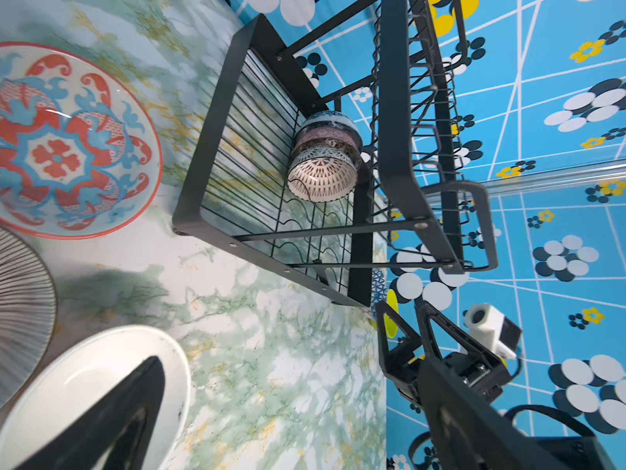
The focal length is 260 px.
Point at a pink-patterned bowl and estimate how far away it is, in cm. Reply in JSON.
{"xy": [43, 139], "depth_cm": 20.6}
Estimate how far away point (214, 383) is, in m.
0.31
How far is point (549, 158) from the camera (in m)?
0.65
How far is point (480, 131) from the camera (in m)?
0.59
